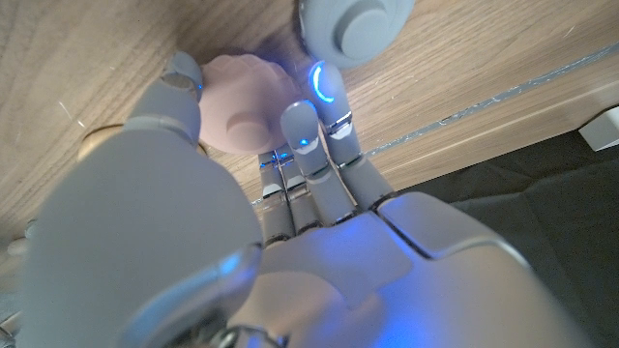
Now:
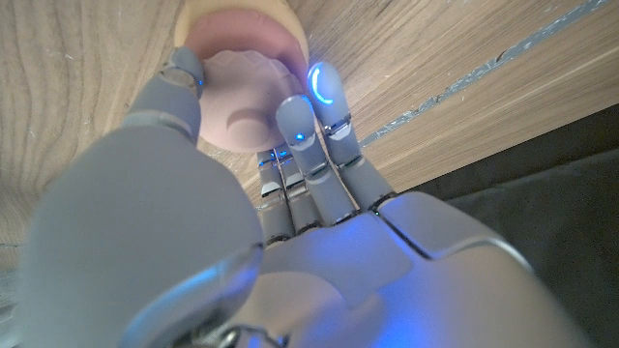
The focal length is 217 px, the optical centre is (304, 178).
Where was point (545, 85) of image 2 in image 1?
[395, 168]
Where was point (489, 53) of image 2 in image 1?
hidden
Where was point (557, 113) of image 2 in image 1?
[410, 179]
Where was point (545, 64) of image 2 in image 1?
[389, 159]
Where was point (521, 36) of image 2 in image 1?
[368, 149]
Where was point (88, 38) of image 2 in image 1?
out of view
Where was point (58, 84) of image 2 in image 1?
out of view
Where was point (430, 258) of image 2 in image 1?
on the gripper
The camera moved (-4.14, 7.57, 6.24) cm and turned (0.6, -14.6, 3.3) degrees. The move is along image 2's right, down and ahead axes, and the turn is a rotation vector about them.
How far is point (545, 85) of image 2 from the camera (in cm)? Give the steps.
Match in image 1: (395, 168)
Lens distortion: small, but non-square pixels can throw off triangulation
Estimated depth ≈ 25.3 cm
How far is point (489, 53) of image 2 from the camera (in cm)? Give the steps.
Match in image 1: hidden, so can't triangulate
Estimated depth ≈ 20.0 cm
